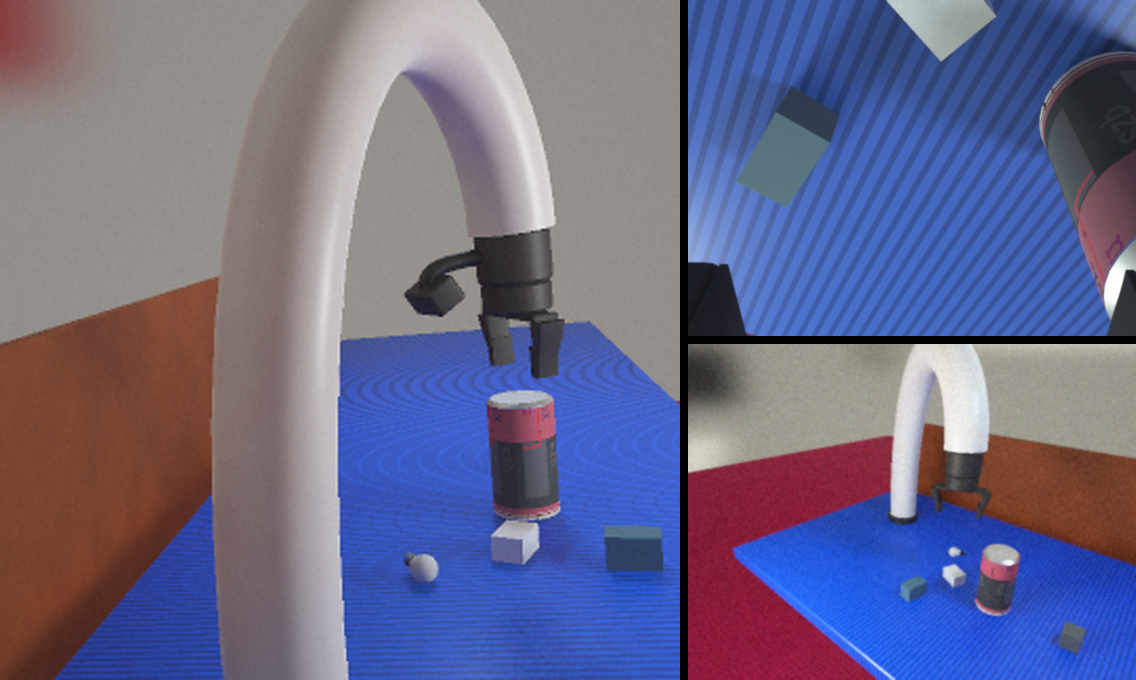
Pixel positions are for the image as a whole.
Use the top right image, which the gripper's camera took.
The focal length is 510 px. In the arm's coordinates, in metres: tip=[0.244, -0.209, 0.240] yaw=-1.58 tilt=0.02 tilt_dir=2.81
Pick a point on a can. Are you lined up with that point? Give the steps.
Can: at (1133, 169)
Going straight down, the gripper lands at: (929, 44)
Gap right in the image ≈ 0.066 m
Gap up in the image ≈ -0.017 m
Image right, in the arm's axes = (cos(yaw), sin(yaw)) = (cos(-1.58), sin(-1.58)) = (-0.009, -1.000)
Image up, in the arm's axes = (-sin(yaw), cos(yaw)) = (1.000, -0.009)
Move = gap right × image right + gap up × image up = 0.066 × (-0.009, -1.000) + (-0.017) × (1.000, -0.009) = (-0.018, -0.066) m
Goal = tip + move = (0.244, -0.209) + (-0.018, -0.066) = (0.226, -0.275) m
Distance to move = √((-0.018)² + (-0.066)²) = 0.068 m
Lined up (within 0.02 m)? 0.068 ≥ 0.02, so no
